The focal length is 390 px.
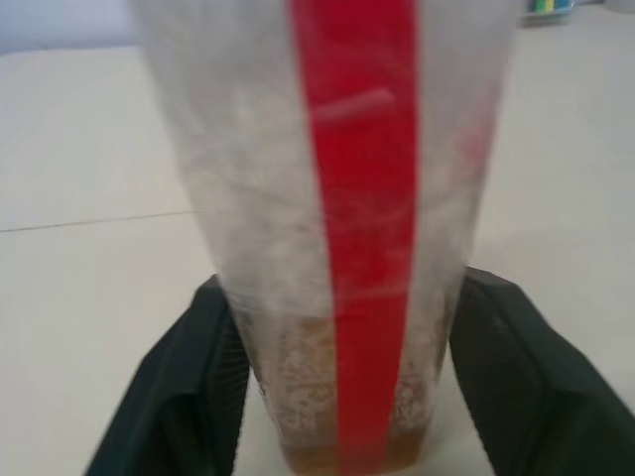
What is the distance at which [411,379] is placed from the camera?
0.072 metres

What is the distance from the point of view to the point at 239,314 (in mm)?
69

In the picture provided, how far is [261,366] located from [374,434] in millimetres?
28

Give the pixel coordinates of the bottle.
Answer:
[336,219]

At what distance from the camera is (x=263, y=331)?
68mm

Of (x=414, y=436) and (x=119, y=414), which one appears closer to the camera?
(x=119, y=414)

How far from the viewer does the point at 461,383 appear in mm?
74

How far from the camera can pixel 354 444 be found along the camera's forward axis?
0.080m

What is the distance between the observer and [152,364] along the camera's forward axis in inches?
2.47

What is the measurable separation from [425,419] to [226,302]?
4.9 centimetres

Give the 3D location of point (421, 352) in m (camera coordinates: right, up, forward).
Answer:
(0.018, -0.021, 0.071)

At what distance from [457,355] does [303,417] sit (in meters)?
0.032

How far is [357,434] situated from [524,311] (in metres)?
0.040

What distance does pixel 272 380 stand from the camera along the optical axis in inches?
2.84

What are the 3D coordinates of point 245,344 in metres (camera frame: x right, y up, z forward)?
(-0.014, -0.019, 0.071)

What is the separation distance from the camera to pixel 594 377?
0.207 feet
